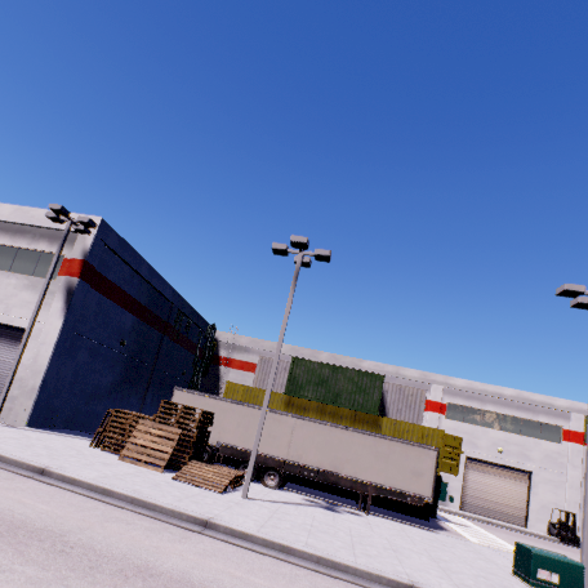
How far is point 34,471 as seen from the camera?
34.9 ft

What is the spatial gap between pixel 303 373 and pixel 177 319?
11286mm

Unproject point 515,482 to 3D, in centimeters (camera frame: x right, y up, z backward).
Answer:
(1812, -1591, -3494)

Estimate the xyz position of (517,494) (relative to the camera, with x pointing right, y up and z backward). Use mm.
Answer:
(18208, -16747, -34623)

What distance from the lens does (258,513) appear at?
12.2 metres

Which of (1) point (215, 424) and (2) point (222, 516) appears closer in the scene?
(2) point (222, 516)

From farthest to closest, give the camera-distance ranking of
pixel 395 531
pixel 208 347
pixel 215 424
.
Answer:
pixel 208 347 > pixel 215 424 > pixel 395 531

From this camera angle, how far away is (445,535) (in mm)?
18121

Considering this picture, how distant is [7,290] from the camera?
796 inches

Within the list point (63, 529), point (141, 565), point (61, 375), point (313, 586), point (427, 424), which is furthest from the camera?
point (427, 424)

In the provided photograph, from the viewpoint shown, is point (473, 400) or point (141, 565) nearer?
point (141, 565)

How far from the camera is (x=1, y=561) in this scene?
17.8 feet

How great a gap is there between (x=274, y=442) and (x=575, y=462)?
2714 cm

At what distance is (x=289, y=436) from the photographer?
22.8m

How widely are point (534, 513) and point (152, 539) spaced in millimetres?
36132

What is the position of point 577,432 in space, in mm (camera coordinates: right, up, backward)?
(23017, -11687, -35529)

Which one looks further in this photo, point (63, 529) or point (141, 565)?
point (63, 529)

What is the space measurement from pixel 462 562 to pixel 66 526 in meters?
12.0

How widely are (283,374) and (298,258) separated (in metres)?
15.8

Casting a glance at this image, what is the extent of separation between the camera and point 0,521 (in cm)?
684

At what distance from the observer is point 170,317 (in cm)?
3069

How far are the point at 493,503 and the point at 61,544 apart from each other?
36.9 meters

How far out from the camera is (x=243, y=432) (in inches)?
907
